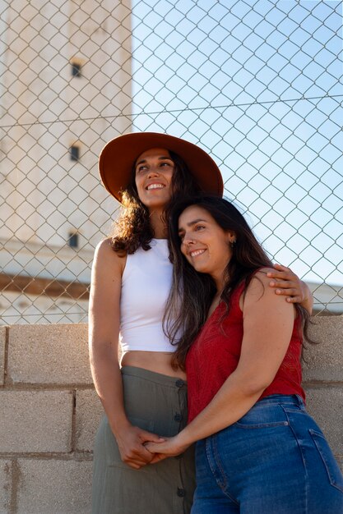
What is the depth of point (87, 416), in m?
3.506
